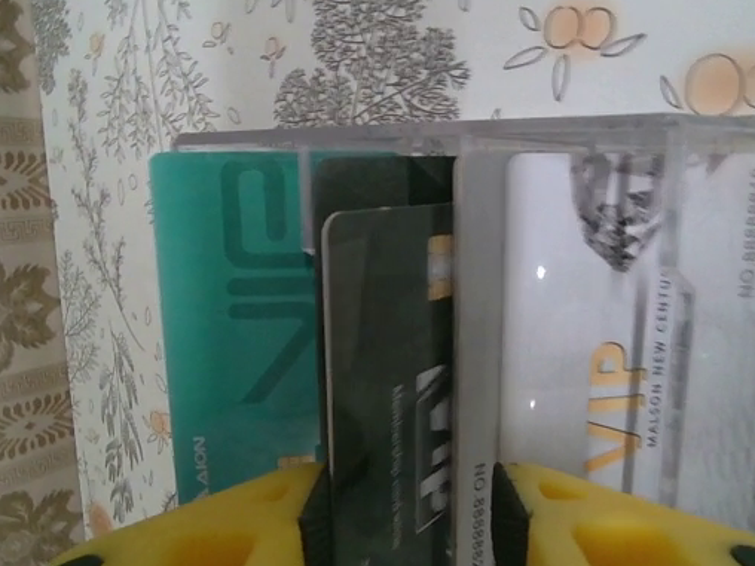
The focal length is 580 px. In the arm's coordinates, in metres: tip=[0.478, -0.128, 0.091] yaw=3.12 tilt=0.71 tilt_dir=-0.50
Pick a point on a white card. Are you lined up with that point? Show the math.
White card: at (593, 354)
Where the gripper would land if lowered vertically: (439, 473)
Gap right in the picture ≈ 0.017 m
Gap up in the picture ≈ 0.018 m
Picture right, in the arm's axes = (cos(yaw), sin(yaw)) = (cos(3.12), sin(3.12)) = (-1.000, 0.022)
Picture up, in the arm's axes = (-sin(yaw), cos(yaw)) = (-0.022, -1.000)
Move = gap right * picture right + gap up * picture up = 0.017 * (-1.000, 0.022) + 0.018 * (-0.022, -1.000) = (-0.017, -0.018) m
New position = tip + move = (0.478, -0.128) + (-0.017, -0.018) = (0.461, -0.146) m
Length of the move = sqrt((-0.017)^2 + (-0.018)^2) = 0.025 m
Lined up (within 0.02 m)? 0.025 >= 0.02, so no
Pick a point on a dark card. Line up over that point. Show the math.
Dark card: at (384, 367)
Where the gripper would land if lowered vertically: (439, 473)
Gap right in the picture ≈ -0.004 m
Gap up in the picture ≈ 0.021 m
Picture right, in the arm's axes = (cos(yaw), sin(yaw)) = (cos(3.12), sin(3.12)) = (-1.000, 0.022)
Picture up, in the arm's axes = (-sin(yaw), cos(yaw)) = (-0.022, -1.000)
Move = gap right * picture right + gap up * picture up = -0.004 * (-1.000, 0.022) + 0.021 * (-0.022, -1.000) = (0.004, -0.021) m
New position = tip + move = (0.478, -0.128) + (0.004, -0.021) = (0.482, -0.149) m
Length of the move = sqrt(0.004^2 + (-0.021)^2) = 0.021 m
Already lined up (within 0.02 m)? 0.021 >= 0.02, so no
